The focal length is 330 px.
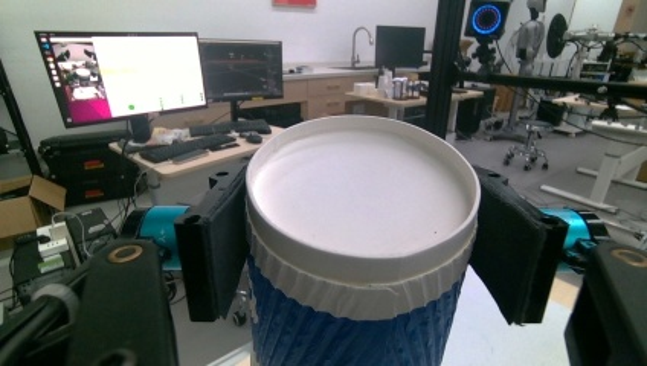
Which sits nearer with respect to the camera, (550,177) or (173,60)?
(173,60)

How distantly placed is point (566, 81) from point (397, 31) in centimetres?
212.2

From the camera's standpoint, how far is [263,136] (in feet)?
5.761

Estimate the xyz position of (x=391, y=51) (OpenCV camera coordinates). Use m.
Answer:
(0.618, -1.169, 2.965)

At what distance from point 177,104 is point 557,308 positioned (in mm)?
1613

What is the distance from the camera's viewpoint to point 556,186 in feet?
8.716

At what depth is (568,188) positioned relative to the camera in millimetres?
2637

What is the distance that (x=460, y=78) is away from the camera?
1.371m

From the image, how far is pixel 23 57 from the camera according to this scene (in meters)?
2.109

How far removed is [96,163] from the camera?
7.513ft

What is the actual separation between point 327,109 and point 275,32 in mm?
831

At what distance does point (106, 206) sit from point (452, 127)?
2.765 metres

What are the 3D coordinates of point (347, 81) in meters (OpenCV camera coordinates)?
(0.227, -0.919, 3.055)

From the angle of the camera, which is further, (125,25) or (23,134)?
(125,25)

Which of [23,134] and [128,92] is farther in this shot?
[23,134]

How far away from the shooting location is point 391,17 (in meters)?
3.664

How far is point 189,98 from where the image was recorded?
1609 mm

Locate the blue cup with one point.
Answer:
(359, 183)
